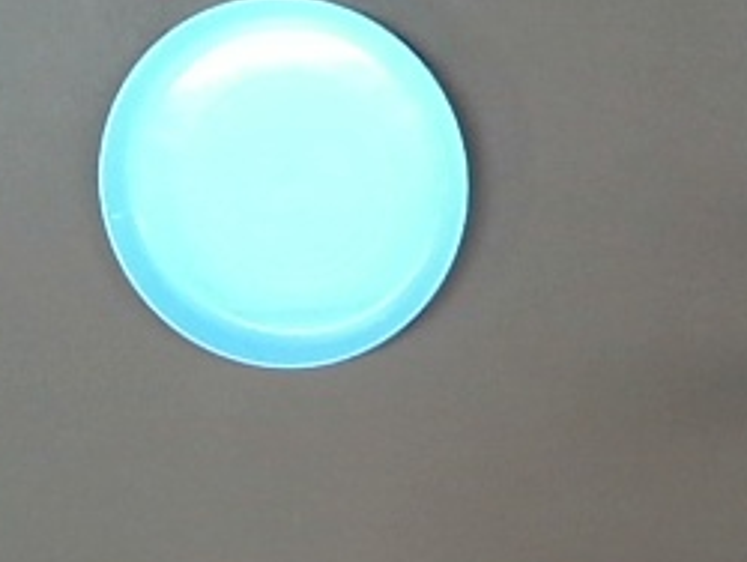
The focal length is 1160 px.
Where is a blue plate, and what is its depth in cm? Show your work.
Pixel: (285, 159)
Endpoints: (100, 182), (467, 182)
Size in the image = 467 - 100 = 367 px
Real size ~ 18.6 cm
Depth = focal length * real size / size in the image = 1160 * 18.6 / 367 = 58.8 cm
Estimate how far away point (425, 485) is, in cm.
61.9
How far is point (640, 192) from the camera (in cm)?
58.7
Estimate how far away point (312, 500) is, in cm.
62.3
